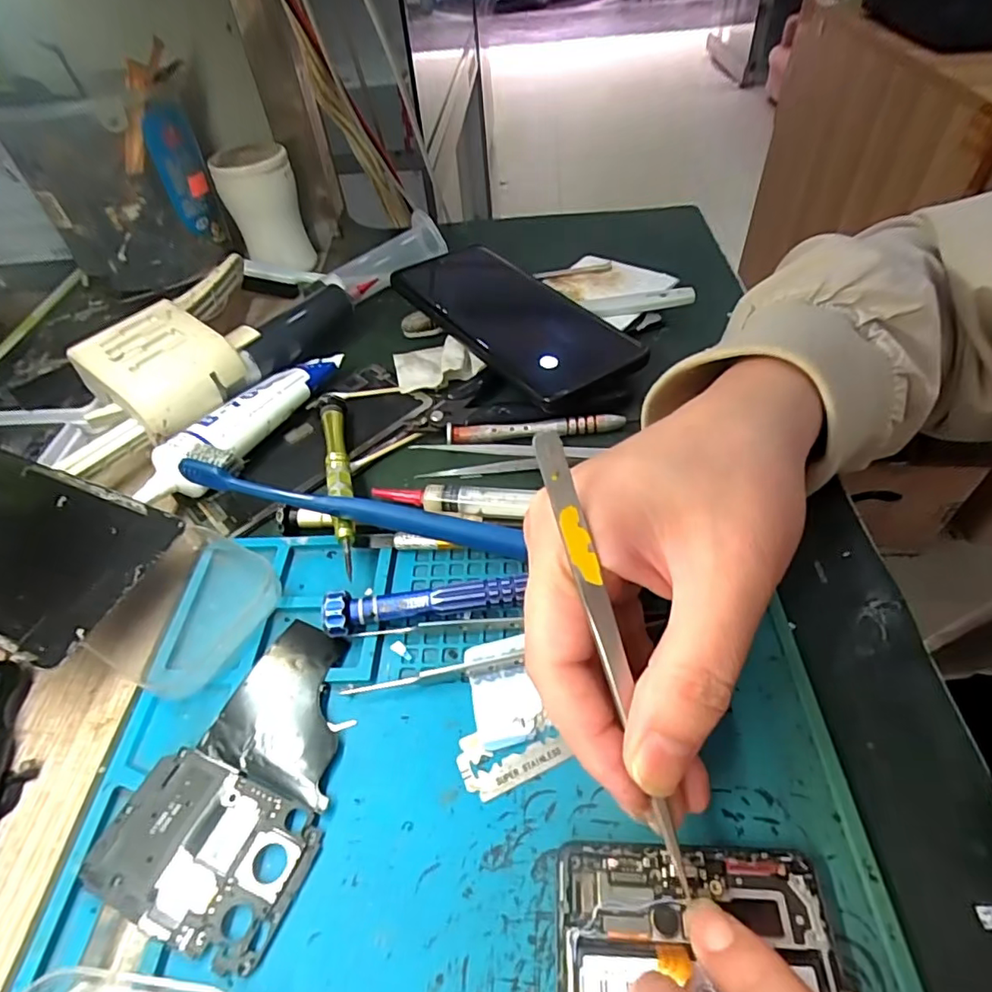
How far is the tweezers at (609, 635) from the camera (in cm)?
15.7
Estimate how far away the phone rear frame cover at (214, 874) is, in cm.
18.0
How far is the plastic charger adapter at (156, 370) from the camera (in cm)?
29.9
